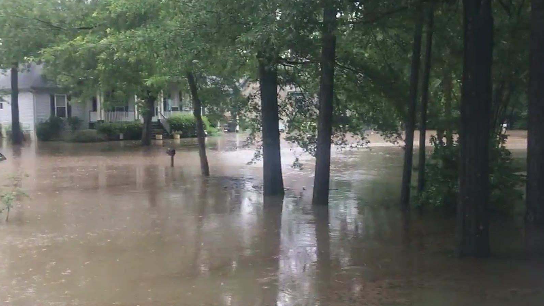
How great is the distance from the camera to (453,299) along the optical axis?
7398 mm

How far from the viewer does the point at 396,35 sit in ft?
47.6

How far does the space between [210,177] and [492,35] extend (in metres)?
13.1

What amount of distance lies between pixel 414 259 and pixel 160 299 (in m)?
3.97

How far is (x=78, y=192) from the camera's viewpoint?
56.5 ft

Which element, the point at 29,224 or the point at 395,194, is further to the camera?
the point at 395,194

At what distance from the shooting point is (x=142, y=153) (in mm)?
31216

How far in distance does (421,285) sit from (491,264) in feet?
4.99

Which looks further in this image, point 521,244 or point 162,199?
point 162,199

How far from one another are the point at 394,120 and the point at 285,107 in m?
2.91

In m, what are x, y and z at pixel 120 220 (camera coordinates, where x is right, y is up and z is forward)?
(-3.03, -1.35, 12.99)

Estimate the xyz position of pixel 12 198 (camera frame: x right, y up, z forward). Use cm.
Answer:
(-510, -90, 1278)

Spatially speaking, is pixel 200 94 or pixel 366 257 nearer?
pixel 366 257

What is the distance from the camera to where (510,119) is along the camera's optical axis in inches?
874

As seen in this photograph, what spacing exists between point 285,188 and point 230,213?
4441 millimetres

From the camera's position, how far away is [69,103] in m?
41.0

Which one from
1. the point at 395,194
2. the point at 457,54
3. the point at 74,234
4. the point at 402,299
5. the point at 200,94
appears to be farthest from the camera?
the point at 200,94

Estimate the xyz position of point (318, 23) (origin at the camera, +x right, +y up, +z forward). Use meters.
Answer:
(0.69, 1.93, 9.73)

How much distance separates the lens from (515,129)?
42.7 m

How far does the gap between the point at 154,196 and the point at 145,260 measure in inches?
282

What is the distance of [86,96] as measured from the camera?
33.0m

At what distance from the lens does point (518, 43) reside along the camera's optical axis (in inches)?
535

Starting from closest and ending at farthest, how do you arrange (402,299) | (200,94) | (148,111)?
1. (402,299)
2. (200,94)
3. (148,111)
